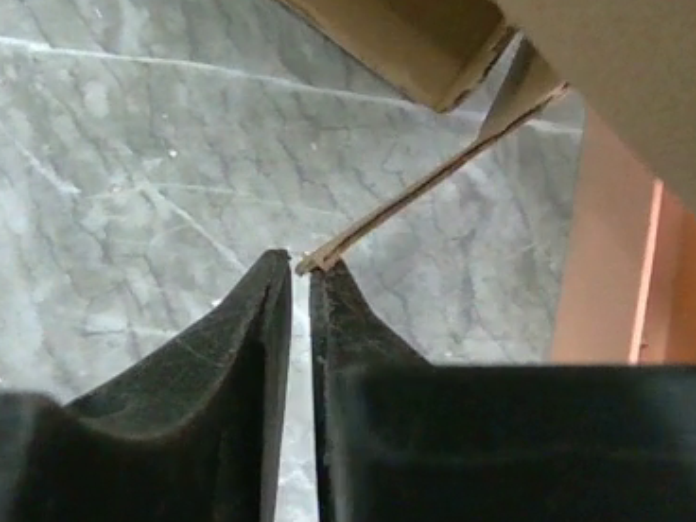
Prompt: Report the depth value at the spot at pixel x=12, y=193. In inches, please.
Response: 7.7in

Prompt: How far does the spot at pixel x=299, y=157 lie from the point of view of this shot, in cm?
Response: 21.0cm

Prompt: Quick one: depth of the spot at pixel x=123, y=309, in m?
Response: 0.203m

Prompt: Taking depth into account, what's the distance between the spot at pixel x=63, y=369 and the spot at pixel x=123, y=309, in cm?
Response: 2.2cm

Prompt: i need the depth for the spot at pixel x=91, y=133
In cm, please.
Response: 20.0cm

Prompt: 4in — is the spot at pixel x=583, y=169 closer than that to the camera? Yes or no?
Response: No

